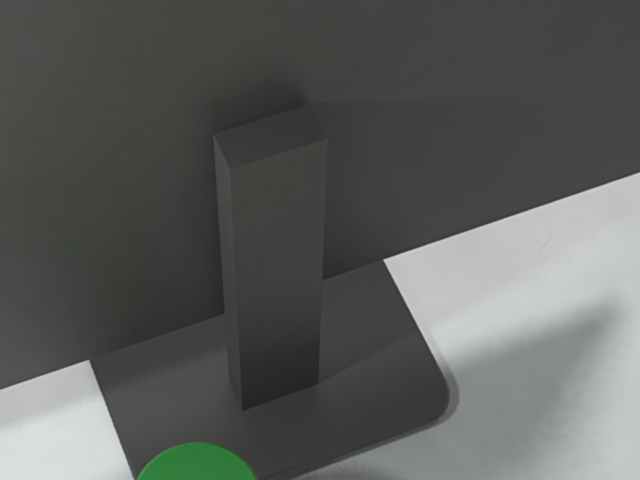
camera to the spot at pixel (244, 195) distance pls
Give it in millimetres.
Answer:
About 802 millimetres
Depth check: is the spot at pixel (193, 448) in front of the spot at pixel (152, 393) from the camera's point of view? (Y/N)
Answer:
Y
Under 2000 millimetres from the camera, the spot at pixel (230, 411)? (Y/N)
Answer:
Y
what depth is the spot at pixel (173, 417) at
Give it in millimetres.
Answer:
About 997 millimetres
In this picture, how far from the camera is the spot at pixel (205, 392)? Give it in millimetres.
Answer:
About 1008 millimetres
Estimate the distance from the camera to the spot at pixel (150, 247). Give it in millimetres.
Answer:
About 854 millimetres
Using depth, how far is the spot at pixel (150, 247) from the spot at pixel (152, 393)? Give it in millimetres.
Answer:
About 183 millimetres
